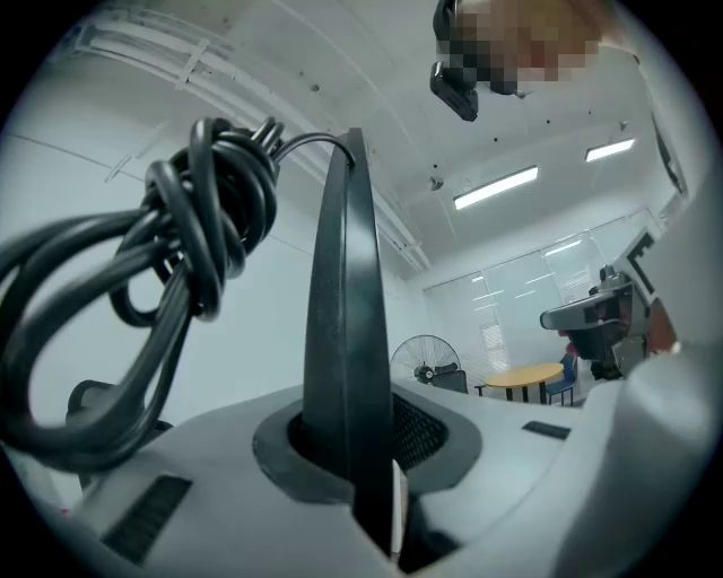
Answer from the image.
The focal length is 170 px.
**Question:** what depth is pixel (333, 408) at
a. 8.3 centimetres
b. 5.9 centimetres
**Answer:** b. 5.9 centimetres

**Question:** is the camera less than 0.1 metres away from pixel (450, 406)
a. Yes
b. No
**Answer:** a. Yes

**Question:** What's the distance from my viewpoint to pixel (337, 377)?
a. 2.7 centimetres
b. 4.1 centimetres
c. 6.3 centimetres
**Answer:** c. 6.3 centimetres

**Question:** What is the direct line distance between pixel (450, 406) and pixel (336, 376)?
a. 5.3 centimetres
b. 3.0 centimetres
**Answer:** a. 5.3 centimetres

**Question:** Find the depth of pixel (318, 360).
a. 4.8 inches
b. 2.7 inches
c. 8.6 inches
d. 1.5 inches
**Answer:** b. 2.7 inches

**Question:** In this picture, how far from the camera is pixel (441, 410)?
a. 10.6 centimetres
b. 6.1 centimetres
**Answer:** b. 6.1 centimetres

